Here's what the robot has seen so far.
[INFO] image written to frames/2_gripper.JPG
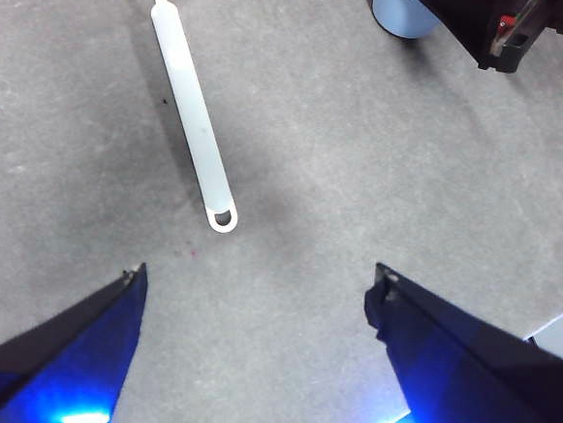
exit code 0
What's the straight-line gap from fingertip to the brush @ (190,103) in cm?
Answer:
Around 19.1 centimetres, I'd say.
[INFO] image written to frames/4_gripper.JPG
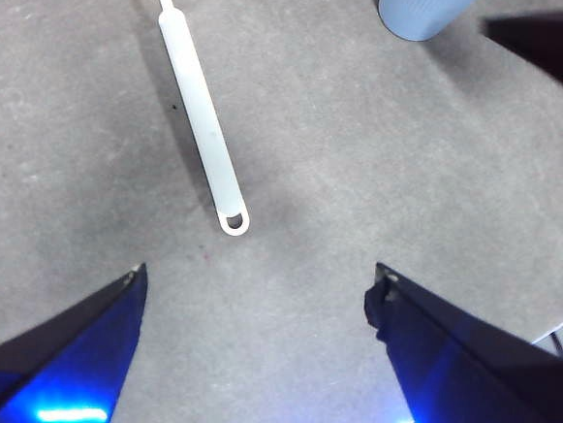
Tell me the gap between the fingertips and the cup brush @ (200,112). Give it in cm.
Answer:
18.9 centimetres away.
